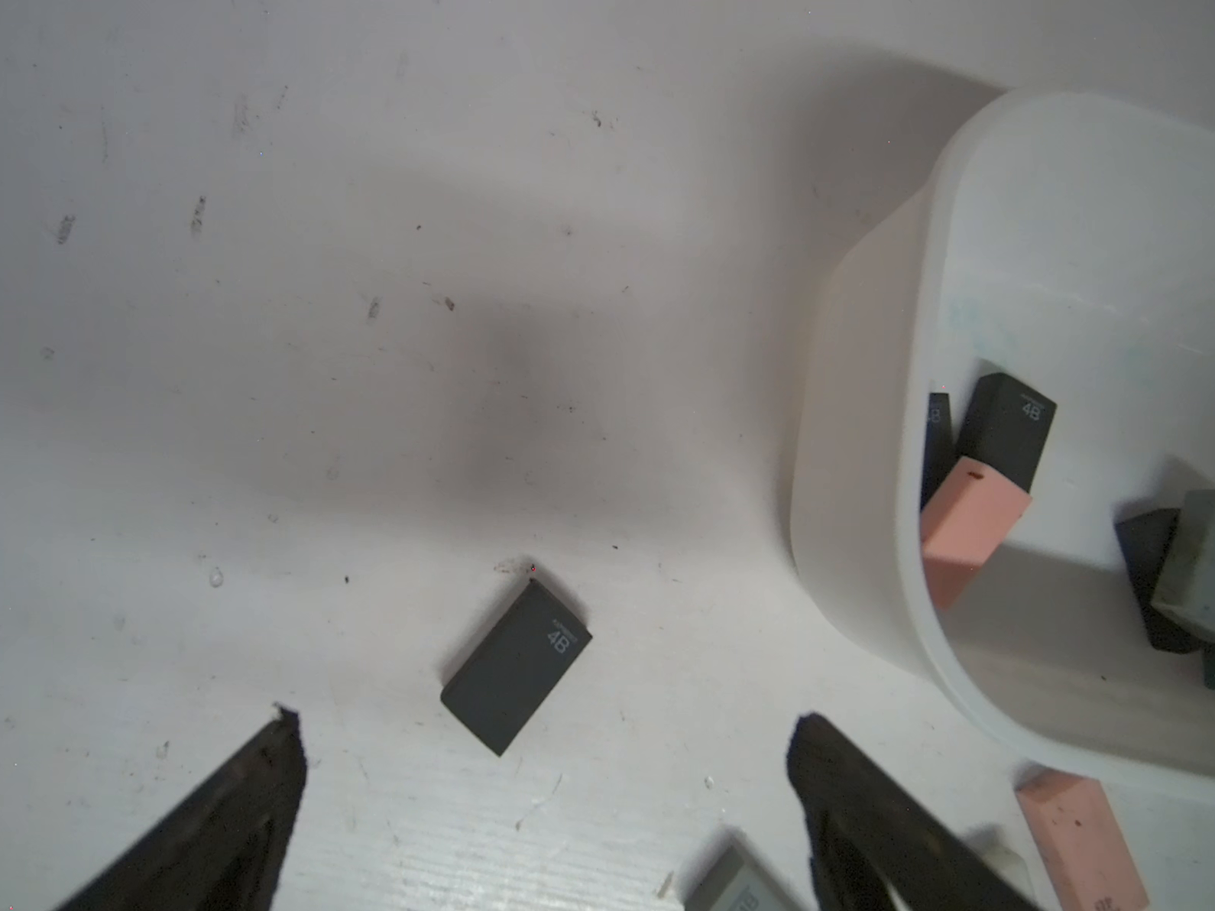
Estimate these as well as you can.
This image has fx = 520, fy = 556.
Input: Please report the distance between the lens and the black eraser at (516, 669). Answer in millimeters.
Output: 158 millimeters
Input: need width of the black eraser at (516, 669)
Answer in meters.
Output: 0.027 meters
